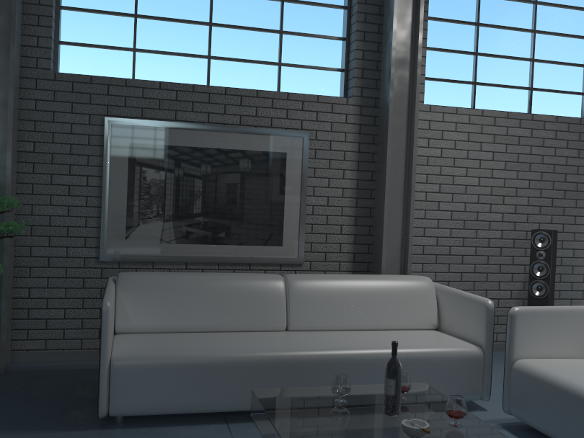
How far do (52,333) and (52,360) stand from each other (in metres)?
0.19

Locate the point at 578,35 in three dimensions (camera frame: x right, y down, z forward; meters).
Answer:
(2.54, -1.63, 5.61)

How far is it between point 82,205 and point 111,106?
0.73 metres

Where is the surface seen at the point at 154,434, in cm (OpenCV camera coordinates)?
(-69, 108, 323)

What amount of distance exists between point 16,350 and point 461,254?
3.43 meters

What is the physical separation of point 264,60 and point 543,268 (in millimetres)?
2693

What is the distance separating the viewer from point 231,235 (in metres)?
4.74

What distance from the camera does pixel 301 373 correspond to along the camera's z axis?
137 inches

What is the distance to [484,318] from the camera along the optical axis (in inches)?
149

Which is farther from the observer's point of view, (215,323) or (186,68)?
(186,68)

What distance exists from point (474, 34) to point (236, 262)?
279cm

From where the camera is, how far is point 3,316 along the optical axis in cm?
413

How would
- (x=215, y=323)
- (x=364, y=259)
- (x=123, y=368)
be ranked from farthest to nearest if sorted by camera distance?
(x=364, y=259), (x=215, y=323), (x=123, y=368)

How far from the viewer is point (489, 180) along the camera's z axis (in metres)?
5.26

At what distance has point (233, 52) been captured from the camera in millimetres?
4898

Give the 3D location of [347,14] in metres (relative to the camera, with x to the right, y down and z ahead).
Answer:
(0.44, -1.62, 5.06)

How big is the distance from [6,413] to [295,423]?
1.75m

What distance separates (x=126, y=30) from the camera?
4.70 meters

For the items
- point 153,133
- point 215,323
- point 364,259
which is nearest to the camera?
point 215,323

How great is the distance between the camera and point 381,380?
3.60m

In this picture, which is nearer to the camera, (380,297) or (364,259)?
(380,297)

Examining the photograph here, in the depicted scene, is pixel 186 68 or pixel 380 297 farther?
pixel 186 68

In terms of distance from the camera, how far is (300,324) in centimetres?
406
